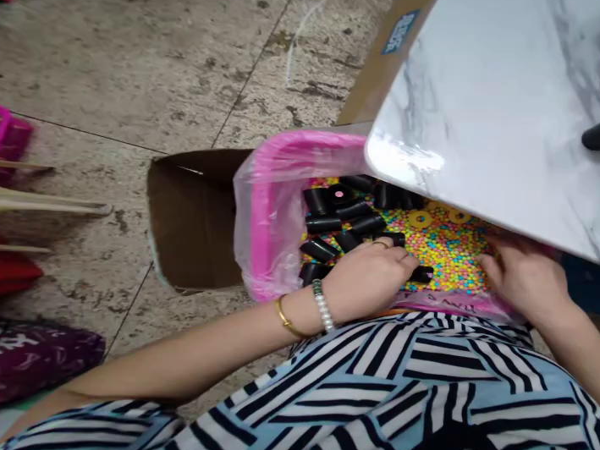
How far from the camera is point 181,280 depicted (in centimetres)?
79.0

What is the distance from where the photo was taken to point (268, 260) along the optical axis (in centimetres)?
32.9

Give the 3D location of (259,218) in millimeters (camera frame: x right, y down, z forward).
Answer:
(-35, -9, 312)

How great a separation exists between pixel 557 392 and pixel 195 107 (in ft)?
4.433

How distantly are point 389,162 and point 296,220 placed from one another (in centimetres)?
14.3

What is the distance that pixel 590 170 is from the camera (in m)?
0.181

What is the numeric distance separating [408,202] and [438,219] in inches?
2.27

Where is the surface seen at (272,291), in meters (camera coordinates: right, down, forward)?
(-0.026, 0.094, 0.329)

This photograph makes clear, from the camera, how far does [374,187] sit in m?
0.347

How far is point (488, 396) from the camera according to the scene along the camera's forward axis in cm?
14.6

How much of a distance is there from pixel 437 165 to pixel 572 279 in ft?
1.553

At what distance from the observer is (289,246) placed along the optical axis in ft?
1.097

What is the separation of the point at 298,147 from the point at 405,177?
120 mm

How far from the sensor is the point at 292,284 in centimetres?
33.4

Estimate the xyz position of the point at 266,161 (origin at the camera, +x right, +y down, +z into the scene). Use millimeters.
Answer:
(-27, -81, 306)

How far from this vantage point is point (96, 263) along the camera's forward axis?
136.9cm

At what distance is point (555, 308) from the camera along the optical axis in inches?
7.93
